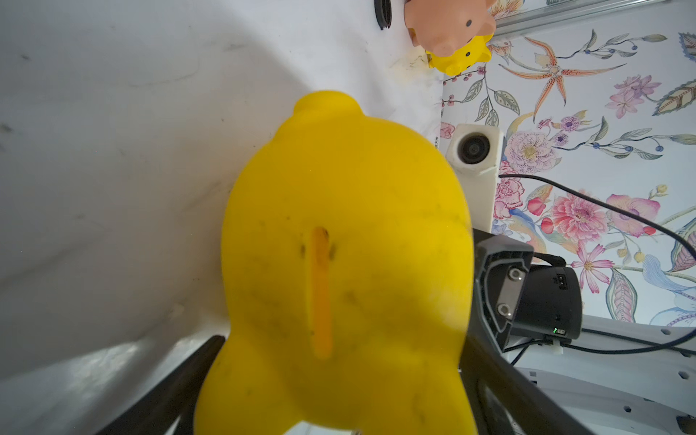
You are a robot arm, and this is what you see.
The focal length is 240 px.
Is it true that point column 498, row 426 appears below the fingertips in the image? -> Yes.
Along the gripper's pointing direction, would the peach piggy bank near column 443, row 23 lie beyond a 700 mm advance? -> No.
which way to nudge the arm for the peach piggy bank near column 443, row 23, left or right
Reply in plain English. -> Relative to my fingers, the peach piggy bank near column 443, row 23 is on my right.
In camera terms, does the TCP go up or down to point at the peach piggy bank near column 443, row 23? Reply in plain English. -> In the wrist camera frame, the gripper points at the peach piggy bank near column 443, row 23 by going up.
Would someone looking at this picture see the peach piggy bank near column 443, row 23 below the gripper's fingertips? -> No.
